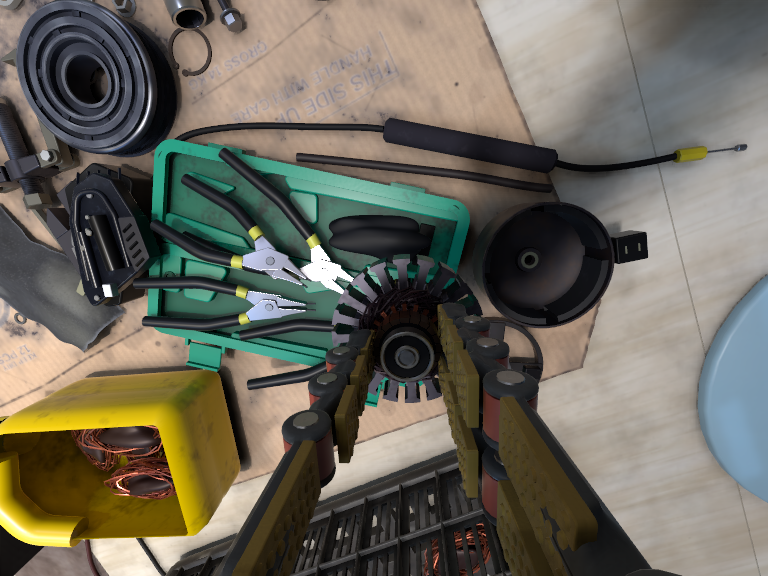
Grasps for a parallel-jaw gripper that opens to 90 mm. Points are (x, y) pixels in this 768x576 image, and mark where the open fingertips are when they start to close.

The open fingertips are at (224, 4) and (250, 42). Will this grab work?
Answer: Yes

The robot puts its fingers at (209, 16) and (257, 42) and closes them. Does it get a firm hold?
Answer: No

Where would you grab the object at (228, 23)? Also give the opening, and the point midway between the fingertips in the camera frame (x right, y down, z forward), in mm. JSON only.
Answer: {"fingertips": [[226, 5], [245, 43]], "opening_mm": 33, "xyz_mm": [-132, -235, 308]}

